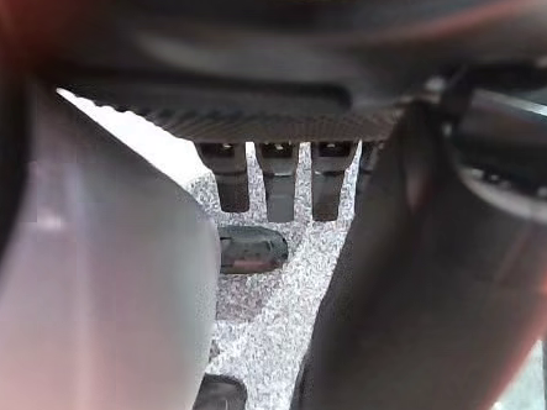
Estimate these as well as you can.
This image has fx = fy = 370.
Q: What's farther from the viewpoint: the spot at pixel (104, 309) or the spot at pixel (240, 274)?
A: the spot at pixel (240, 274)
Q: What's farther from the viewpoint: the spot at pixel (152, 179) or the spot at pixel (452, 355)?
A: the spot at pixel (152, 179)
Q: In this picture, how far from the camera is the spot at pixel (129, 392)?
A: 6.9 cm
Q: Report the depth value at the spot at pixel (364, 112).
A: 6.7 cm
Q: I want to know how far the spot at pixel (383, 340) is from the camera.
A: 6.8 cm
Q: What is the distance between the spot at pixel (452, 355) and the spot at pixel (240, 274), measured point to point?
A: 51.9 cm
